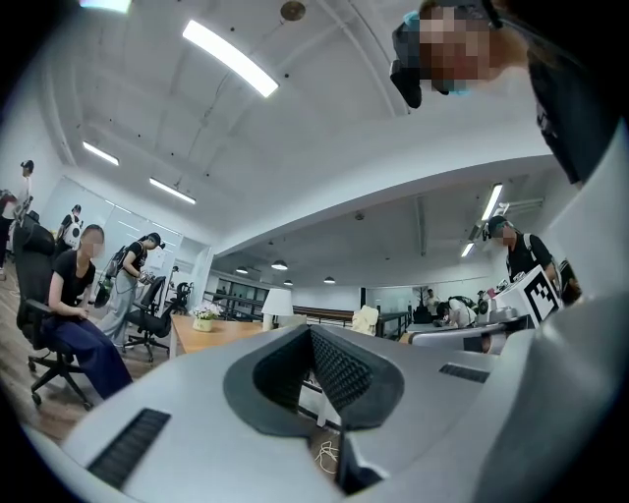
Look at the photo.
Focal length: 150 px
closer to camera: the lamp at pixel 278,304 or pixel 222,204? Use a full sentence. Comparing how far the lamp at pixel 278,304 and pixel 222,204 are from the camera, the nearer is the lamp at pixel 278,304.
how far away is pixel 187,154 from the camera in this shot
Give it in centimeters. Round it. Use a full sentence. The z-distance from the camera to pixel 187,154 is 241 cm.
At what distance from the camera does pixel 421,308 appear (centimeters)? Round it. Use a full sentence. Pixel 421,308 lies at roughly 332 cm from the camera.
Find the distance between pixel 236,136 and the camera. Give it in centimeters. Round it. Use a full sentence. Pixel 236,136 sits 220 cm from the camera.
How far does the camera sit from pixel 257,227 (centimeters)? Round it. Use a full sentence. The estimated depth of pixel 257,227 from the camera is 279 cm.
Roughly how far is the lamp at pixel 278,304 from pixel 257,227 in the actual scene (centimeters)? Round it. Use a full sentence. The distance from the lamp at pixel 278,304 to pixel 257,227 is 225 cm.
